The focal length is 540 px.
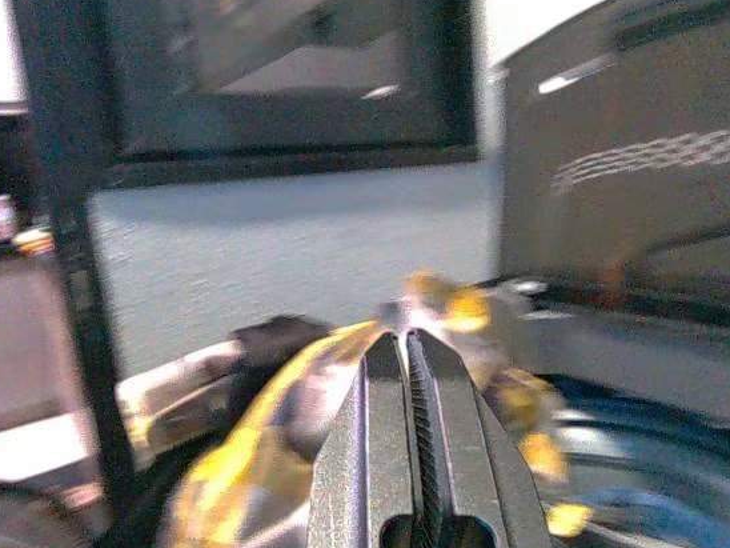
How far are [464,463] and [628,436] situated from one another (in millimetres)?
550

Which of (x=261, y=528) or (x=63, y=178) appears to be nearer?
(x=261, y=528)

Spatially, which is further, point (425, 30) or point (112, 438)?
point (425, 30)

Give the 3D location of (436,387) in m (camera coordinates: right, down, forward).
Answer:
(0.011, 0.018, 0.085)

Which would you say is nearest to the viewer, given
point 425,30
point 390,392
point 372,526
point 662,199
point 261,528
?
point 372,526

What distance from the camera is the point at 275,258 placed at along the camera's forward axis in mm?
673

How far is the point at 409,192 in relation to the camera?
79.0 cm

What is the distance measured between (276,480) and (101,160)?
0.416 metres

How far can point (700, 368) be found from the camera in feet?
1.493

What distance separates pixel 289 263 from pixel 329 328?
0.265m

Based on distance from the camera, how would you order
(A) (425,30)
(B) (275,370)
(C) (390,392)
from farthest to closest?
(A) (425,30), (B) (275,370), (C) (390,392)

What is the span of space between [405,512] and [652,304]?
1.650 ft

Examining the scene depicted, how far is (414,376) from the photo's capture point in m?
0.092

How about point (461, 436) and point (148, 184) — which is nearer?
point (461, 436)

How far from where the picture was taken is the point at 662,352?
0.478 metres

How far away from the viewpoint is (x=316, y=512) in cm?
6.9

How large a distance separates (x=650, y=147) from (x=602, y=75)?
0.087 metres

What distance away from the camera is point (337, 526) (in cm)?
6.6

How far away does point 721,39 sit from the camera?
442 millimetres

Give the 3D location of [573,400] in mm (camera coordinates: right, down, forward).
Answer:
(221, 134, 572)

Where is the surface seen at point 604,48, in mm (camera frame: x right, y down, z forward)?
(230, -217, 520)

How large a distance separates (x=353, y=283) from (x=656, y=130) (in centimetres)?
39.9

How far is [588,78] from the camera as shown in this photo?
0.537 metres
